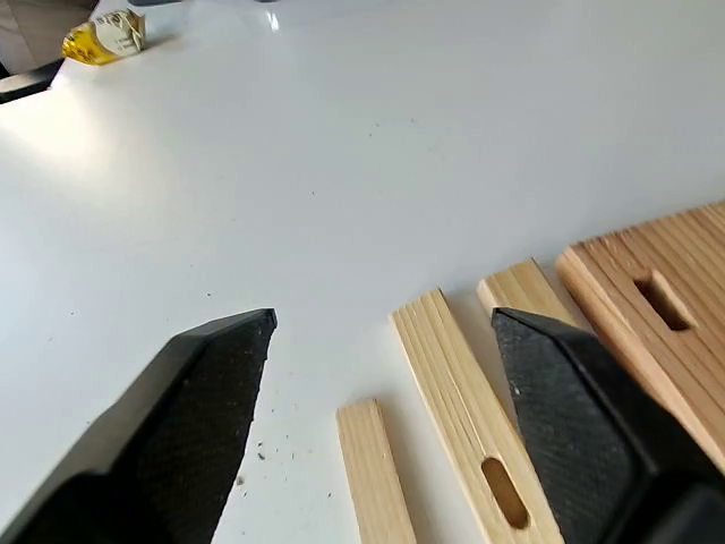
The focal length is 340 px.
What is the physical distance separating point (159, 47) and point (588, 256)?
61.5 cm

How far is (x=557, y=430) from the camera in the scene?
69 mm

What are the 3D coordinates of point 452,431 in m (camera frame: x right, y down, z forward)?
(0.037, 0.064, 0.163)

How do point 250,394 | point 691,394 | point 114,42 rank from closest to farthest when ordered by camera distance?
1. point 250,394
2. point 691,394
3. point 114,42

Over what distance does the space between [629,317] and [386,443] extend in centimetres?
13.8

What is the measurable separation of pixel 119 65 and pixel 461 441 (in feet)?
2.08

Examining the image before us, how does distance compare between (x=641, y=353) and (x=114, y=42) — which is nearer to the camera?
(x=641, y=353)

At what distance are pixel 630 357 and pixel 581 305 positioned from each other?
1.45 inches

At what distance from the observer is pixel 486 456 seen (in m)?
0.15

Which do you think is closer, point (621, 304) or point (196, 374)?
point (196, 374)

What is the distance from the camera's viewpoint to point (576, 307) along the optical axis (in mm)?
201

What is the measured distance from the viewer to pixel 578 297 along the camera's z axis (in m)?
0.20

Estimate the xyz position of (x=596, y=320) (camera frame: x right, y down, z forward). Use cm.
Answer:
(12.0, 1.3, 18.7)

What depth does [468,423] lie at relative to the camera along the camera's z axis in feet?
0.53

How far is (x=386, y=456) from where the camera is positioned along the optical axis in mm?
171

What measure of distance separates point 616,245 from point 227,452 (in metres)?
0.22

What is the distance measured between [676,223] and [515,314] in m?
0.18

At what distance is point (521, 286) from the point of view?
0.20 meters

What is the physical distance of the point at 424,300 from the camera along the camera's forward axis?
0.20 meters

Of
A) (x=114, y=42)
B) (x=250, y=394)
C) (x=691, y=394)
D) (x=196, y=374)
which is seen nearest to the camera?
(x=196, y=374)

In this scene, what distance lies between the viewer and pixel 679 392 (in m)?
0.15

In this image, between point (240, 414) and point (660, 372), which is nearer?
point (240, 414)

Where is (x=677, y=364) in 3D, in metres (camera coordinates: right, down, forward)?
(0.140, 0.032, 0.159)
